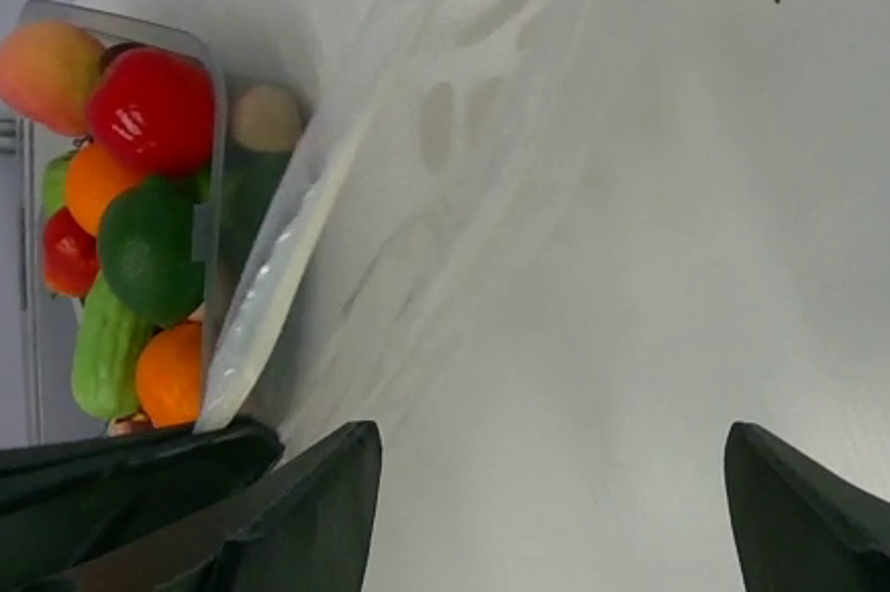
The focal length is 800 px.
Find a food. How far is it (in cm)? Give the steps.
Pixel: (45, 64)
Opposite edges: (34, 120), (56, 20)
Apparent size = sqrt((56 - 34)^2 + (120 - 20)^2) = 102 px
Real size: about 6.9 cm
Distance from the camera = focal length * real size / apparent size = 800 * 6.9 / 102 = 54.1 cm
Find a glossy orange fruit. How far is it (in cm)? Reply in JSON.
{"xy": [168, 376], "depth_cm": 51.7}
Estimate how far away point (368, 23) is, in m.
0.484
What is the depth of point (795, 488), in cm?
11.0
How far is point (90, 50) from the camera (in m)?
0.540
